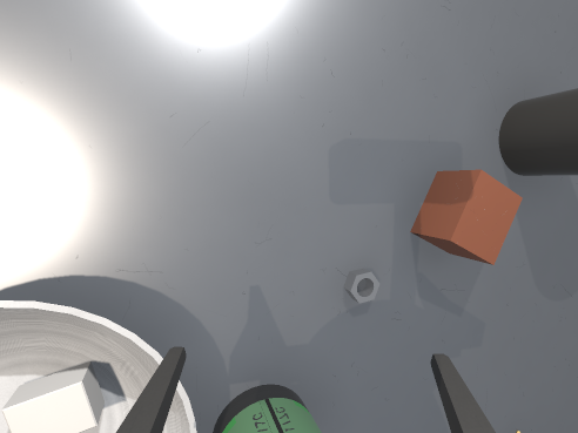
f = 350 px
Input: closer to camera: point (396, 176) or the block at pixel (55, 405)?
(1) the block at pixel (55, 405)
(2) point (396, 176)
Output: 1
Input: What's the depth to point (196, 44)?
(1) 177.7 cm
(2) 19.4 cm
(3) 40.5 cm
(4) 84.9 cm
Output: 2
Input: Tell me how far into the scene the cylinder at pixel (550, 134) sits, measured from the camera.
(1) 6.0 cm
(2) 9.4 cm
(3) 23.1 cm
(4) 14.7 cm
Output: 3
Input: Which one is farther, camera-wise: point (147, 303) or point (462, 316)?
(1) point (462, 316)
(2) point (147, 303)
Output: 1
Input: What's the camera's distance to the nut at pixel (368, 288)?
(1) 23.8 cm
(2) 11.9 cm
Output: 1
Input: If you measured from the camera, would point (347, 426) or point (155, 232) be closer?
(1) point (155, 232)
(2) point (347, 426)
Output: 1
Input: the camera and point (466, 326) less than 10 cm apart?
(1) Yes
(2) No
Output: 2
